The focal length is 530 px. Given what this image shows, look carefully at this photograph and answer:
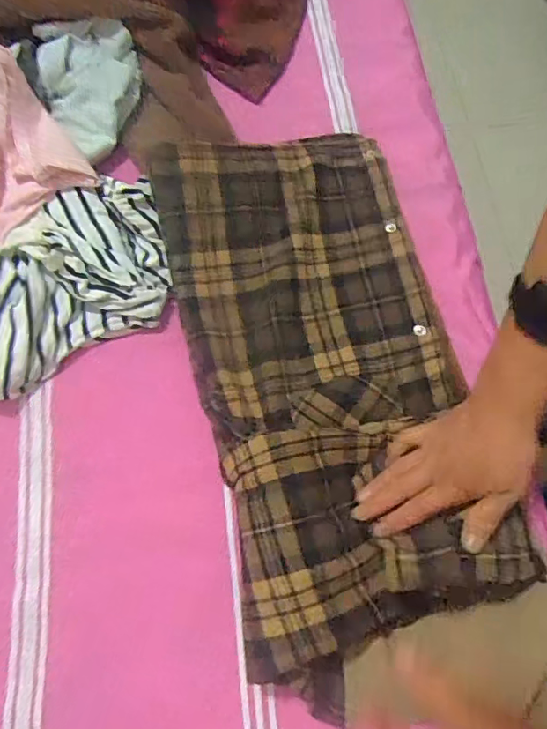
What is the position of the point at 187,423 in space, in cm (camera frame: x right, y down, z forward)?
(-8.1, 5.5, 51.1)

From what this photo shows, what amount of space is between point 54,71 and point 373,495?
572 millimetres

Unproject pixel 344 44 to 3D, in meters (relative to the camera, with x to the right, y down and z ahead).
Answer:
(0.095, -0.426, 0.675)

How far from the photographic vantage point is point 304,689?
16.74 inches

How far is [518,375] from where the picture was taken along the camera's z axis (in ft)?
1.239

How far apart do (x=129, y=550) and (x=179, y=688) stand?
11.5 centimetres

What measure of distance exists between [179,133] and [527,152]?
1.207 m

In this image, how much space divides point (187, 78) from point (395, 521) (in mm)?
529

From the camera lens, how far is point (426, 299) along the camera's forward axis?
52.2 cm

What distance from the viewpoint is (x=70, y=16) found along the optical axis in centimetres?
60.6

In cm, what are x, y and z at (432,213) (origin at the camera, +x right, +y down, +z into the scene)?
(18.4, -17.4, 59.9)

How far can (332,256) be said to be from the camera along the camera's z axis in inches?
21.55

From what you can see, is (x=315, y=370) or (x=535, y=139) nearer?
(x=315, y=370)

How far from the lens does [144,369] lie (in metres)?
0.530

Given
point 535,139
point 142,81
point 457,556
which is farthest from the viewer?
point 535,139

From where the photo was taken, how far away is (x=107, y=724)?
44.7 cm

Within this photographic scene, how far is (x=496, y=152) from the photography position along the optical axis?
1404mm

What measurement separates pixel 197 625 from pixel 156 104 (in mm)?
547

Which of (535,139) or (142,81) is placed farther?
(535,139)

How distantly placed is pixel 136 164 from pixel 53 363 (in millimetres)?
250

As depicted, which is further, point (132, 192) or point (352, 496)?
point (132, 192)

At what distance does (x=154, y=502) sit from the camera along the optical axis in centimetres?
49.7

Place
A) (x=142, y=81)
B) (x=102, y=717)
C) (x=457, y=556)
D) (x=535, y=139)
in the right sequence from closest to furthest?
1. (x=457, y=556)
2. (x=102, y=717)
3. (x=142, y=81)
4. (x=535, y=139)
